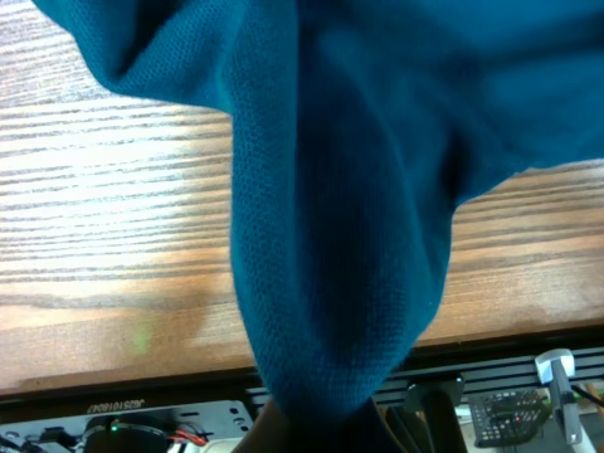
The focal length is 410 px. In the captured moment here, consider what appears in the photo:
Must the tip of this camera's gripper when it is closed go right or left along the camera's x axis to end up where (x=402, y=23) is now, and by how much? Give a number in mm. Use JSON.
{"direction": "right", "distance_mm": 33}

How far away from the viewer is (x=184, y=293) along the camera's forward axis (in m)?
0.268

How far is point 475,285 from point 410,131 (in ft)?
0.470

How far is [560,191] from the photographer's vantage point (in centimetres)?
21.6

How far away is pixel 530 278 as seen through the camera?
10.44 inches

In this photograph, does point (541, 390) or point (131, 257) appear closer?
point (131, 257)

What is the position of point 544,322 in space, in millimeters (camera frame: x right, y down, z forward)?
(185, 74, 300)

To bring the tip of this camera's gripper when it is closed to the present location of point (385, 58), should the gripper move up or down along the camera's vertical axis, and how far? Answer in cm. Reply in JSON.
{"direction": "up", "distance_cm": 9.9}

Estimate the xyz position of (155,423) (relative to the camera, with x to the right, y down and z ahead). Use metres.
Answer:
(-0.111, 0.150, 0.316)

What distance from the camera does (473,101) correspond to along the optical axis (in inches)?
6.75

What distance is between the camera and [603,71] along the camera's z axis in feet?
0.539

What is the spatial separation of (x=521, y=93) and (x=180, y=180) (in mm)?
164

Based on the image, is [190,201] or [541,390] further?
[541,390]

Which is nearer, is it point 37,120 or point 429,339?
point 37,120

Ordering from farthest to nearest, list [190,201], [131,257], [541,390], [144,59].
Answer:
1. [541,390]
2. [131,257]
3. [190,201]
4. [144,59]

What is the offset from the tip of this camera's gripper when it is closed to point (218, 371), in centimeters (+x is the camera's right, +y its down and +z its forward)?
(-7.2, 8.4, 24.0)

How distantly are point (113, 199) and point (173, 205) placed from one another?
3.0cm

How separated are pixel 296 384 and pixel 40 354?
1.051ft

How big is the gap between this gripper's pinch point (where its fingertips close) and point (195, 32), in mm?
117

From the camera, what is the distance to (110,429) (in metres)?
0.326

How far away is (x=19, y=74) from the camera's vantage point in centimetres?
17.3

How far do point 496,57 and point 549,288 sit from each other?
18.3 cm

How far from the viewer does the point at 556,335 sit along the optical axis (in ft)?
1.013

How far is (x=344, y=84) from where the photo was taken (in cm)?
14.9

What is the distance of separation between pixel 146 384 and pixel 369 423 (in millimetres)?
326

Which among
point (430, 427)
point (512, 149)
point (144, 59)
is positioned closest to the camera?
point (144, 59)

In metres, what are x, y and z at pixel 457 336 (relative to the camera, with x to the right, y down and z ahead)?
(0.121, 0.086, 0.310)
